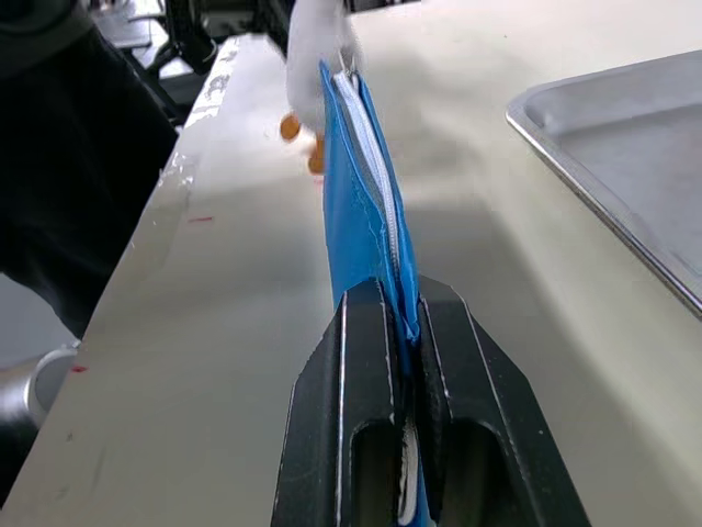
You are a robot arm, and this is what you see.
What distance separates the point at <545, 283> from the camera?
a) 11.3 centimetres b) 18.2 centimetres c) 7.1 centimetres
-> b
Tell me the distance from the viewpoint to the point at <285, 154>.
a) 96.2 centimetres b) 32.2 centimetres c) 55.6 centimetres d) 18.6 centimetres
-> b
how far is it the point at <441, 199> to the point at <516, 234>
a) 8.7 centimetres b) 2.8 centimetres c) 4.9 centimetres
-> c
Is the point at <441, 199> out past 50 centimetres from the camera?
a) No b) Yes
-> a
